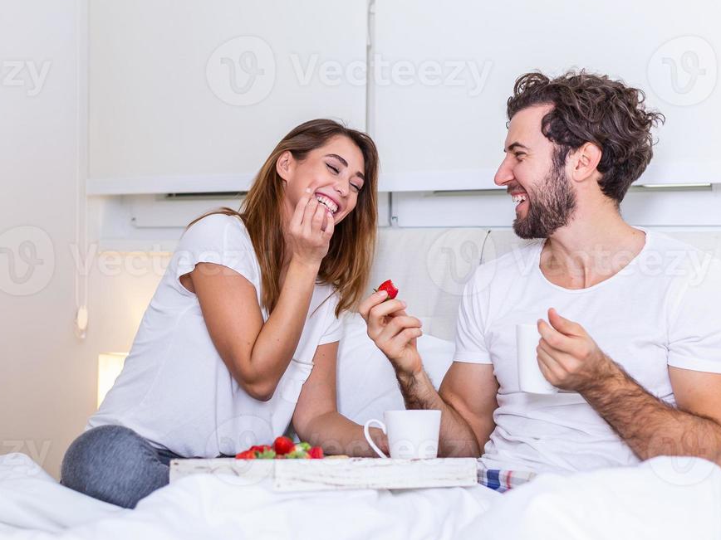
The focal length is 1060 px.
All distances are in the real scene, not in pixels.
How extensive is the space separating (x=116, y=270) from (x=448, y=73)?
1.19m

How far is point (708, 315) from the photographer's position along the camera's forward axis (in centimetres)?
190

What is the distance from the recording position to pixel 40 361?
10.0 ft

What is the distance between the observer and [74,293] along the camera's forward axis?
312 cm

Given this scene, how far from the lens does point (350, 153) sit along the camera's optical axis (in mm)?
2282

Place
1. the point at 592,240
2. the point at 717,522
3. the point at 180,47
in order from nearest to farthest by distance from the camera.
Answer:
the point at 717,522 → the point at 592,240 → the point at 180,47

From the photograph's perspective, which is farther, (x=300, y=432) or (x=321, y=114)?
(x=321, y=114)

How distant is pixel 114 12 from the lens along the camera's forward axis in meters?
3.07

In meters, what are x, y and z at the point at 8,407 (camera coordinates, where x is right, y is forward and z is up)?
(-1.03, 3.03, -0.40)

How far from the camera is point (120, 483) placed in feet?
6.26

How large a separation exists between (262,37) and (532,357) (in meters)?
1.44

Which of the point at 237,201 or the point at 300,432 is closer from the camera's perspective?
the point at 300,432

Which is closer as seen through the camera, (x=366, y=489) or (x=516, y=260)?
(x=366, y=489)

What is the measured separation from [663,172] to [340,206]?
682 mm

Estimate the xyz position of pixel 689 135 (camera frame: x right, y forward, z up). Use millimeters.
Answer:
(690, 2276, 283)

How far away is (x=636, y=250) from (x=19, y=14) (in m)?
1.98

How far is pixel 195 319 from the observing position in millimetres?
2148

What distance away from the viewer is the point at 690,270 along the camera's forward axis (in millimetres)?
1962

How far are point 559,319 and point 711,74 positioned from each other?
0.86 metres

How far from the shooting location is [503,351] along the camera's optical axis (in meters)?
2.09

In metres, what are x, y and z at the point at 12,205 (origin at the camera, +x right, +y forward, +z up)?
(-1.00, 2.98, 0.19)

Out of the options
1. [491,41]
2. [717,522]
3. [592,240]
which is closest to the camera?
[717,522]

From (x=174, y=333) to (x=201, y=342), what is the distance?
2.5 inches
